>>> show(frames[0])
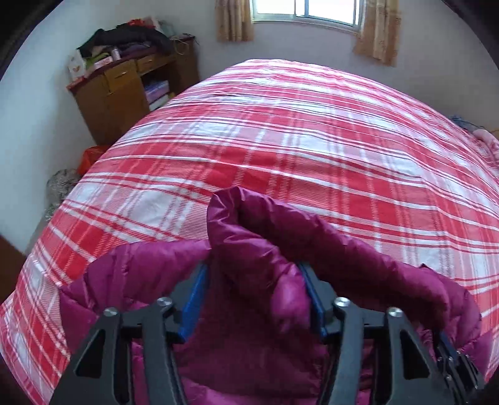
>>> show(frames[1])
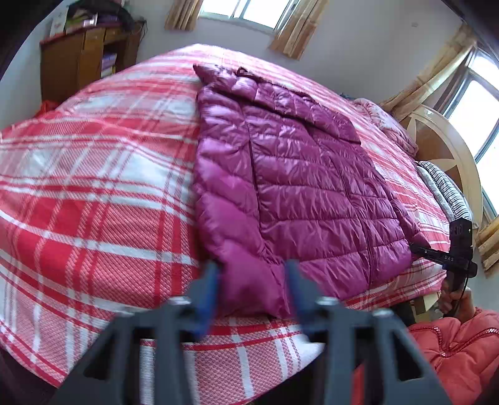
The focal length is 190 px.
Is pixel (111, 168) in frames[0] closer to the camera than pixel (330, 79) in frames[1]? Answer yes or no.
Yes.
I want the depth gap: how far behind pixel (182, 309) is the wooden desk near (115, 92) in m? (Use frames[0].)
0.778 m.
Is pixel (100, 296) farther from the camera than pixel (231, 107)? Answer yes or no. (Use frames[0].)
No.
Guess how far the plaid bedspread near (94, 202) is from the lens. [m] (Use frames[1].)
0.126 m.
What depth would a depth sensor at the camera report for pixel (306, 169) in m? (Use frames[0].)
0.224 m.
